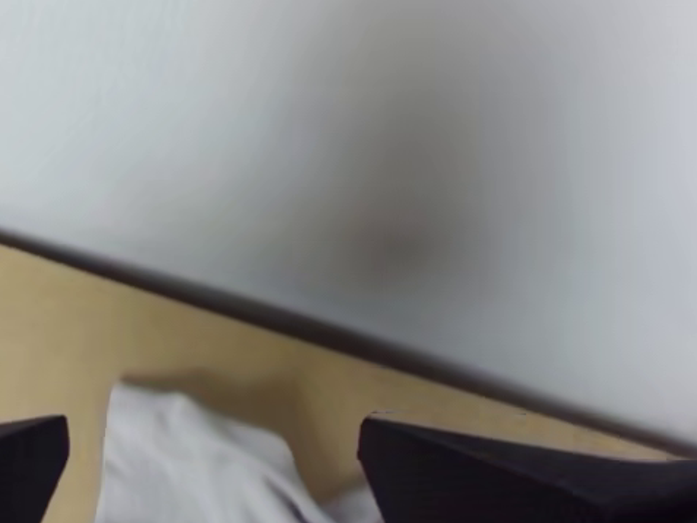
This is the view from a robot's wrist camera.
Pixel (x=275, y=455) farther than pixel (x=89, y=437) by? Roughly is fine.
4 cm
What distance separates pixel (x=561, y=243) from the camera?
a: 11 cm
b: 5 cm
c: 22 cm
c
Pixel (x=596, y=154) nearer to the lens than pixel (x=440, y=436)?
a: No
b: Yes
a
Work out how far pixel (x=382, y=270) is from the camera's viewpoint.
a: 11 cm
b: 24 cm
b
Find the distance between pixel (x=259, y=411) and pixel (x=275, y=455). Roughly is fine.
2 cm
How far is pixel (x=259, y=411) from where the picture was taken?
a: 11 cm
b: 6 cm
c: 22 cm
c
Any idea how far pixel (x=596, y=154) is from pixel (x=561, y=243)?
a: 4 cm
b: 6 cm
c: 9 cm
b
